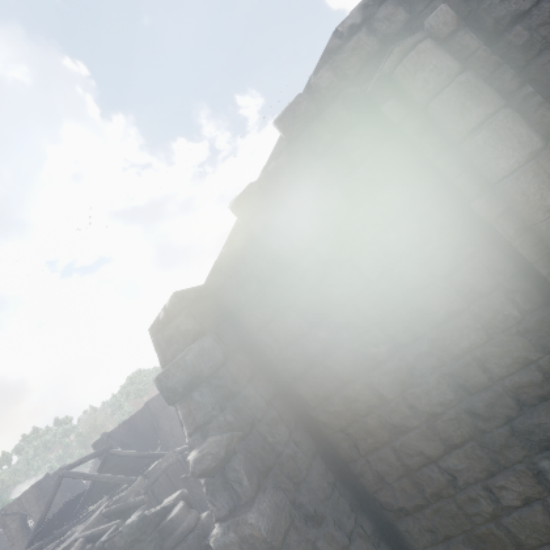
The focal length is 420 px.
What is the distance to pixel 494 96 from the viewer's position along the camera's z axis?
4.67m

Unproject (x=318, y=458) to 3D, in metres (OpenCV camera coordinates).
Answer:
(0.64, 2.67, 6.69)

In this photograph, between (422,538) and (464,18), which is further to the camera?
(422,538)

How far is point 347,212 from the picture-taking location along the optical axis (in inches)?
238

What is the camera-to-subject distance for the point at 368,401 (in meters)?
6.51

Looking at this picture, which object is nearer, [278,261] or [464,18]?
[464,18]

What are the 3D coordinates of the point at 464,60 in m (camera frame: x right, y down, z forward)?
(2.28, -2.60, 4.86)

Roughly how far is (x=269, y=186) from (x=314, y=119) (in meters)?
1.22

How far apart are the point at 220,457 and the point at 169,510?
14.9 ft

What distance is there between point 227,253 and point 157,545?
5728 millimetres

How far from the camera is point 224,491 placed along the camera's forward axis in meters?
5.55

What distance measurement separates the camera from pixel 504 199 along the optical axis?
4960 millimetres

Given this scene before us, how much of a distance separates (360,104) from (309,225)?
1.89m

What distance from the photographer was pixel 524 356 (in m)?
5.60

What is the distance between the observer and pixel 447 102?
4.77 metres

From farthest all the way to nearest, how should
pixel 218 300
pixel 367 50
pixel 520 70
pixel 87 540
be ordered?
pixel 87 540, pixel 218 300, pixel 367 50, pixel 520 70

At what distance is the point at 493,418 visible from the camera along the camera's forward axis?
19.4 feet

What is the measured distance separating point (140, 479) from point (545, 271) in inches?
1097

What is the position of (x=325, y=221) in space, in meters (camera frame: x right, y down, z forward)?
(0.74, -0.82, 6.20)

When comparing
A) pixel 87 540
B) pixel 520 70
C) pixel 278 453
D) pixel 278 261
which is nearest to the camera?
pixel 520 70

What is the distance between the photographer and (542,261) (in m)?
5.03

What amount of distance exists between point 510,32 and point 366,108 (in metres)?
1.87

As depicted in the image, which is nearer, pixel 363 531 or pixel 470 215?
pixel 470 215
